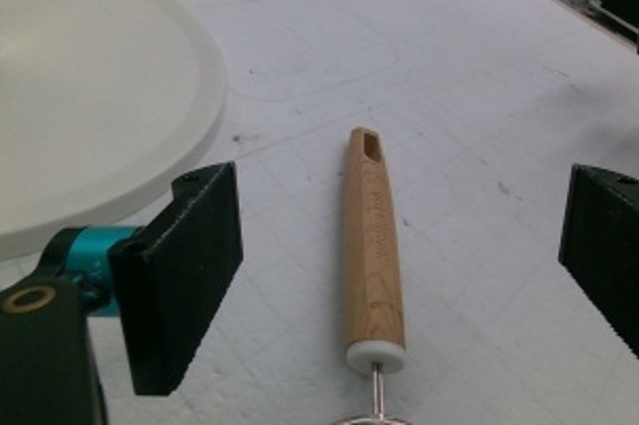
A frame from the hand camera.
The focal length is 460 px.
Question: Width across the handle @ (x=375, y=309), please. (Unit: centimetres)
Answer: 2.0 centimetres

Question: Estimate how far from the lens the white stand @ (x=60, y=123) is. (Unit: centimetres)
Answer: 17.9 centimetres

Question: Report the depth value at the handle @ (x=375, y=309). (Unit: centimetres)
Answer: 15.5 centimetres

